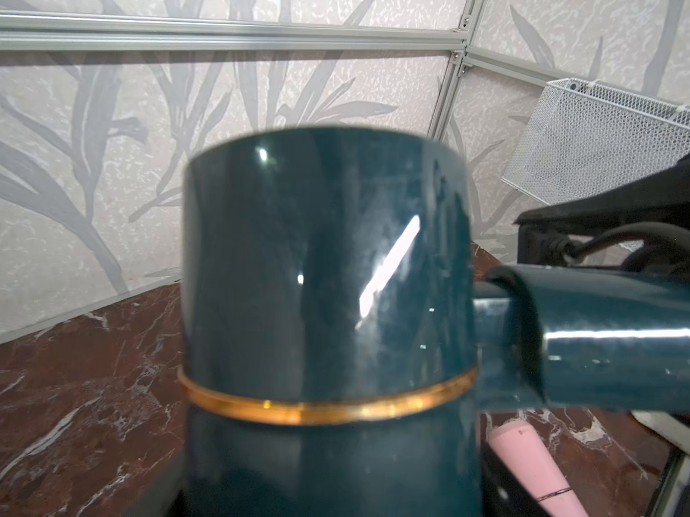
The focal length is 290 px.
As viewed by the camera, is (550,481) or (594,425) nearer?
(550,481)

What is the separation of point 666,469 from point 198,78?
2.969 feet

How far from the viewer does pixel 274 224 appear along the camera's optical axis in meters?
0.047

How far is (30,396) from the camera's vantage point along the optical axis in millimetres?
407

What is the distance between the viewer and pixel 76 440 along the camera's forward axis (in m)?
0.378

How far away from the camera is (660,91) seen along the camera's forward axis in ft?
1.584

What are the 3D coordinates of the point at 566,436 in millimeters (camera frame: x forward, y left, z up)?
(459, -348, -262)

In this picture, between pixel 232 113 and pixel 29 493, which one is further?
pixel 232 113

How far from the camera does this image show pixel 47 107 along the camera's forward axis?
0.365m

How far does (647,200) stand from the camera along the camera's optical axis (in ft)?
0.426

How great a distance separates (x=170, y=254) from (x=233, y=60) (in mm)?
356

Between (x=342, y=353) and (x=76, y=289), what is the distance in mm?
665

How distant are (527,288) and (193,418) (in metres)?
0.074

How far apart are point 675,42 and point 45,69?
89.0 cm

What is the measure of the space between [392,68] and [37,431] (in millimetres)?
839

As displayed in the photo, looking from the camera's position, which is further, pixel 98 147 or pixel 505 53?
pixel 505 53

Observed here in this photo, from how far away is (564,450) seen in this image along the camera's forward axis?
444 mm

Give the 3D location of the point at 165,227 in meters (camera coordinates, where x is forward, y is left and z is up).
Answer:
(0.544, 0.340, 0.055)

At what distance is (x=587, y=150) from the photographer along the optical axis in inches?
22.36

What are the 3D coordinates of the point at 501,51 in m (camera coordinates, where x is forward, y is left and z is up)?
(0.647, -0.347, 0.431)

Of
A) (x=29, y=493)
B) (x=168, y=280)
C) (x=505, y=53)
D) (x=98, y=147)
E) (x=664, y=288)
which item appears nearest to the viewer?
(x=664, y=288)

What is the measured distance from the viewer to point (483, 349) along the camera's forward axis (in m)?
0.066

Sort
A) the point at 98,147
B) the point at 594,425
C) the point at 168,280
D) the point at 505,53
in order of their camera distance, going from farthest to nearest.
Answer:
the point at 505,53
the point at 168,280
the point at 594,425
the point at 98,147
